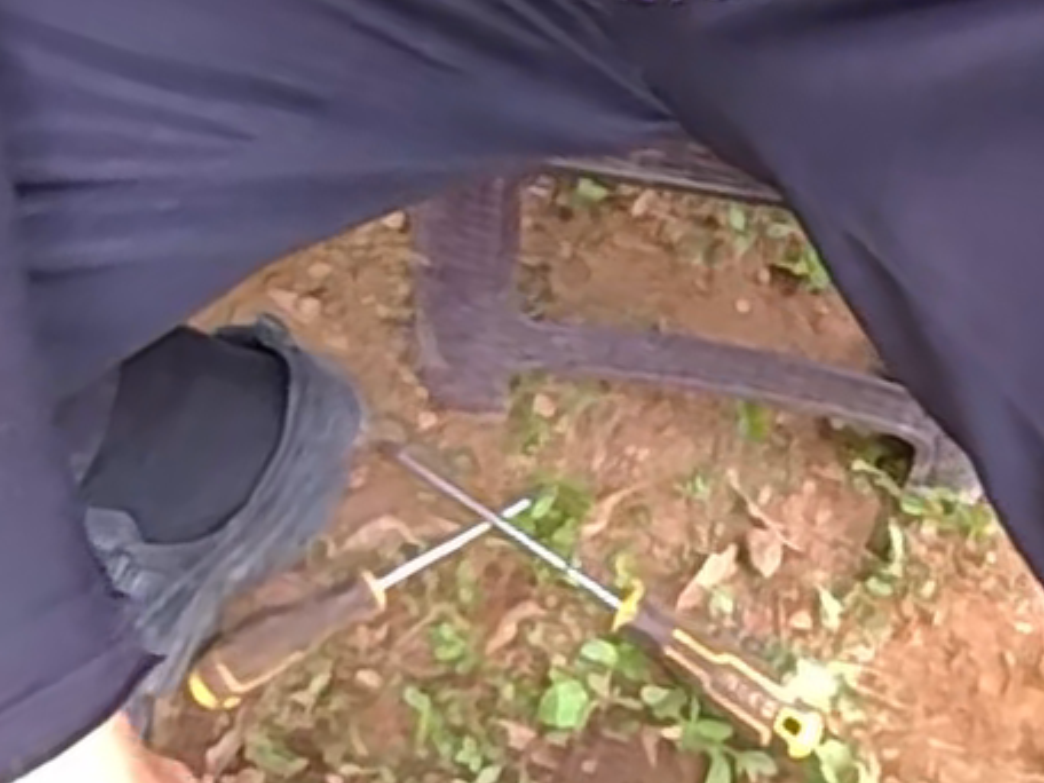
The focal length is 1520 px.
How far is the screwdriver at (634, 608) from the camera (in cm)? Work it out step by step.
Opposite edges: (402, 449), (809, 754)
True size across the view ≈ 25.0 cm
Size in the image = √((809 − 402)² + (754 − 449)²) = 509 px
Distance = focal length × true size / size in the image = 1520 × 25.0 / 509 = 74.7 cm
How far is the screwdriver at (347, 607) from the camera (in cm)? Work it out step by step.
Opposite edges: (201, 707), (483, 521)
True size across the view ≈ 16.8 cm
Size in the image = √((483 − 201)² + (707 − 521)²) = 338 px
Distance = focal length × true size / size in the image = 1520 × 16.8 / 338 = 75.6 cm
